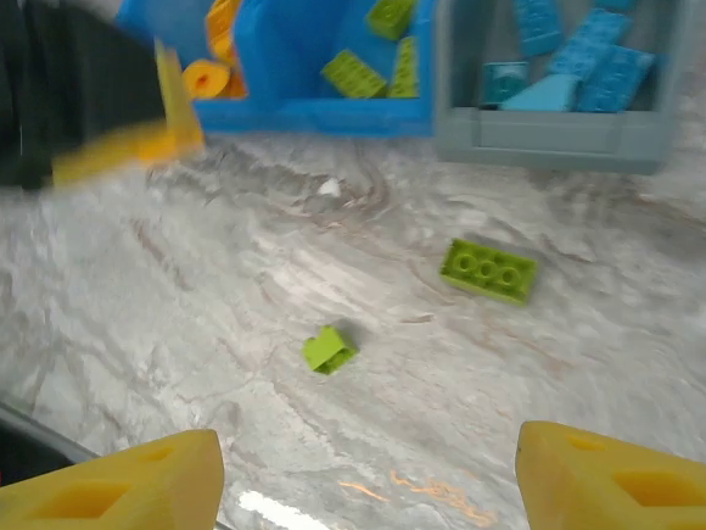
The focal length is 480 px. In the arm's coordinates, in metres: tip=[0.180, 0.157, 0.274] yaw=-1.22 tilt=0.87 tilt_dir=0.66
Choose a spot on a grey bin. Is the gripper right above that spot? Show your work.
Grey bin: at (476, 32)
Where the gripper would land: (495, 449)
Error right in the picture ≈ 0.026 m, after correcting for the viewing angle (in raw pixels, the point is left of the landing spot)
Error up in the picture ≈ 0.309 m
Picture right, in the arm's axes = (cos(yaw), sin(yaw)) = (cos(-1.22), sin(-1.22)) = (0.344, -0.939)
Picture up, in the arm's axes = (-sin(yaw), cos(yaw)) = (0.939, 0.344)
Move = error right × picture right + error up × picture up = 0.026 × (0.344, -0.939) + 0.309 × (0.939, 0.344) = (0.299, 0.082) m
Goal = tip + move = (0.180, 0.157) + (0.299, 0.082) = (0.479, 0.239) m
Length of the move = √(0.299² + 0.082²) = 0.310 m
Lined up (within 0.02 m)? 0.310 ≥ 0.02, so no
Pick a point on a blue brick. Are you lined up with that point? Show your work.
Blue brick: at (538, 17)
Where the gripper would land: (495, 449)
Error right in the picture ≈ 0.075 m
Error up in the picture ≈ 0.329 m
Picture right, in the arm's axes = (cos(yaw), sin(yaw)) = (cos(-1.22), sin(-1.22)) = (0.344, -0.939)
Picture up, in the arm's axes = (-sin(yaw), cos(yaw)) = (0.939, 0.344)
Move = error right × picture right + error up × picture up = 0.075 × (0.344, -0.939) + 0.329 × (0.939, 0.344) = (0.335, 0.043) m
Goal = tip + move = (0.180, 0.157) + (0.335, 0.043) = (0.515, 0.200) m
Length of the move = √(0.335² + 0.043²) = 0.338 m
Lined up (within 0.02 m)? 0.338 ≥ 0.02, so no
